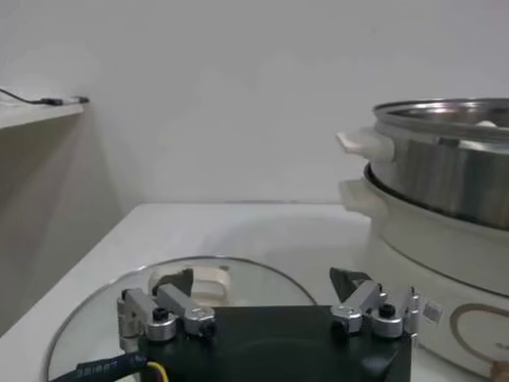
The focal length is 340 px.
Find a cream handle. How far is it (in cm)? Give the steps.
Position in the image: (365, 143)
Edges: (341, 144), (393, 144)
Apparent span = 393 - 341 = 52 px
Physical span ≈ 4.7 cm
Distance from the camera = focal length · physical span / apparent span = 340 · 4.7 / 52 = 30.7 cm
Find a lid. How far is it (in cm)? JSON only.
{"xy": [90, 321], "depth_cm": 38.3}
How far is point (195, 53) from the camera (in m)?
0.631
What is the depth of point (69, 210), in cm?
76.2
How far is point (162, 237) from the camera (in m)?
0.580
